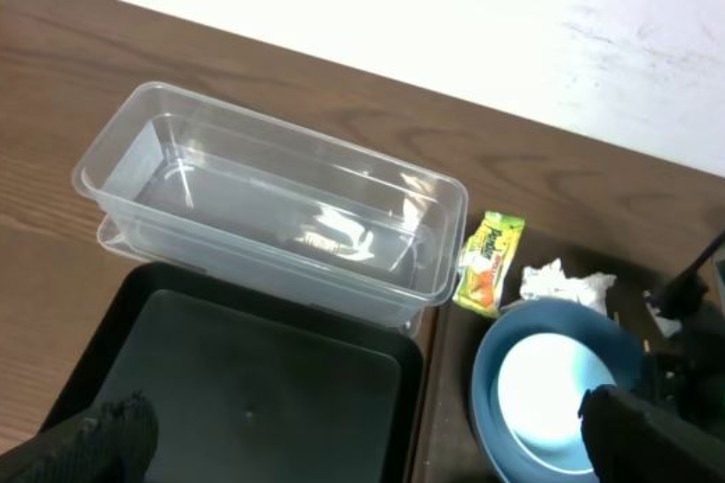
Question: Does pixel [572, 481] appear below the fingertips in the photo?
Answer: Yes

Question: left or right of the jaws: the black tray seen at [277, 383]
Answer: Left

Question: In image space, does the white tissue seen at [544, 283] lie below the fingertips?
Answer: No

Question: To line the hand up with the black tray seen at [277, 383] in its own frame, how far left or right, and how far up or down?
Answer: 7.9cm left / 21.1cm down

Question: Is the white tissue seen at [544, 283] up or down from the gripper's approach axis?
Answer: Down

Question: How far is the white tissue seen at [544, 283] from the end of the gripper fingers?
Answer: 43.5cm

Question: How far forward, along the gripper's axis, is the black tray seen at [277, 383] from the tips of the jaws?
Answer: 23.9cm

